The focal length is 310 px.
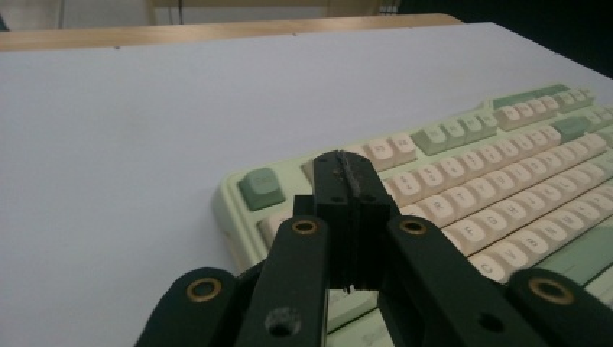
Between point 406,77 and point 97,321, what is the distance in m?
0.343

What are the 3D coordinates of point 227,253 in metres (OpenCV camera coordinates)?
(-0.042, 0.043, 0.169)

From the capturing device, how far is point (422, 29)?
0.476 metres

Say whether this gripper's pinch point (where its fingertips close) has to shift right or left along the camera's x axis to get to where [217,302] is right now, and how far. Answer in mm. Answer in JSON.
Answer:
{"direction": "left", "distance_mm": 26}

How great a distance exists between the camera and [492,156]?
0.205 meters

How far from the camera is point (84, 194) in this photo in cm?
18.2

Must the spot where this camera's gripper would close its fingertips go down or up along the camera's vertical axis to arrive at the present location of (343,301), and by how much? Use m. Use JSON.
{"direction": "down", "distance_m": 0.049}

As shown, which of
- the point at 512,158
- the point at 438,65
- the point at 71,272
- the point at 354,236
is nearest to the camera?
the point at 354,236

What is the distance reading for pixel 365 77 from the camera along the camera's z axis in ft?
1.107

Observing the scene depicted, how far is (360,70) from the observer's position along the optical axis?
349 millimetres

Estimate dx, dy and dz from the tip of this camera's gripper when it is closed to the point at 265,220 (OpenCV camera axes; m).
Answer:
(-0.029, 0.020, 0.033)

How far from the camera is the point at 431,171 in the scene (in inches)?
7.29

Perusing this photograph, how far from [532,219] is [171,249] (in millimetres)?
205

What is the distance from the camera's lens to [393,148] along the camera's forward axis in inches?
7.63

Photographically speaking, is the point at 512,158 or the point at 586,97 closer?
the point at 512,158

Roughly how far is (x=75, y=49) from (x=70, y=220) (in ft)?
0.688

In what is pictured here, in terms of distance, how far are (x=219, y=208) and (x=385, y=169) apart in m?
0.100

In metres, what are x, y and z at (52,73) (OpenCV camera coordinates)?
(-0.215, -0.085, 0.263)

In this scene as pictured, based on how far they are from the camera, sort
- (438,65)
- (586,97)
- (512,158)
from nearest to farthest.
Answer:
1. (512,158)
2. (586,97)
3. (438,65)

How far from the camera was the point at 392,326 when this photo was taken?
0.239 ft

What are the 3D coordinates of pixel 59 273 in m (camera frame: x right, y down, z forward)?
(-0.118, 0.048, 0.148)

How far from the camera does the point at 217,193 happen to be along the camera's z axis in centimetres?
16.9

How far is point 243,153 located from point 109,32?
27.2cm

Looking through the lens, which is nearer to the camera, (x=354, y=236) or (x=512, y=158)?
(x=354, y=236)

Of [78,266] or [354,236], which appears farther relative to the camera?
[78,266]

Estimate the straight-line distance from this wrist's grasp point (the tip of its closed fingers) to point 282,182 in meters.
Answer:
0.063

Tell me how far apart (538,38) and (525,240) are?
0.613 meters
